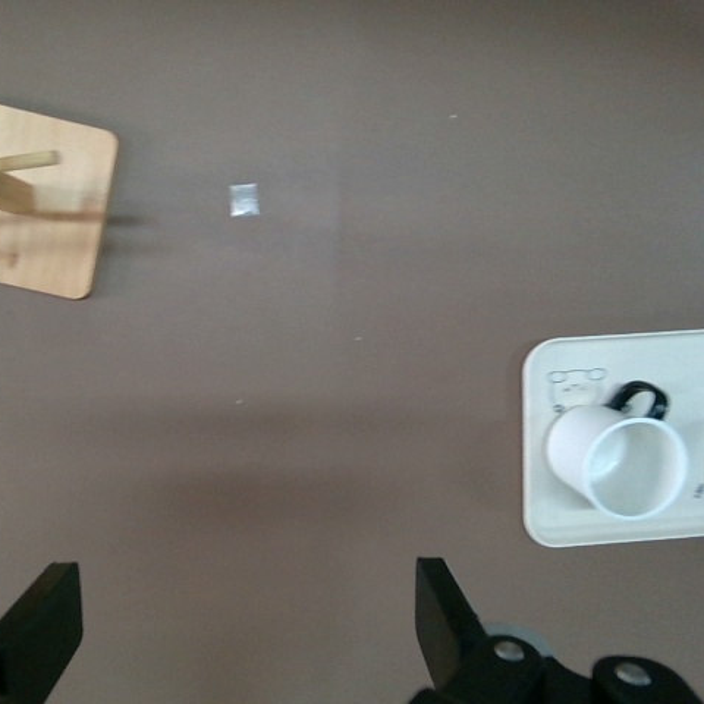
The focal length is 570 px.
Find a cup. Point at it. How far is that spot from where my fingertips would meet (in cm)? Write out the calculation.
Where the fingertips would meet: at (251, 573), depth ≈ 16.4 cm
Cup: at (627, 462), depth ≈ 57.8 cm
Forward = object depth − fingertip depth = 57.8 − 16.4 = 41.4 cm
Right of the fingertips ≈ 35.8 cm
Down from the fingertips ≈ 4.5 cm
Straight-line distance = √(forward² + right² + down²) = √(41.4² + 35.8² + 4.5²) = 54.9 cm
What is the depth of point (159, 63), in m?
0.529
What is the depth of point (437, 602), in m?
0.126
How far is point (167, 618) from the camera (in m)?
0.591
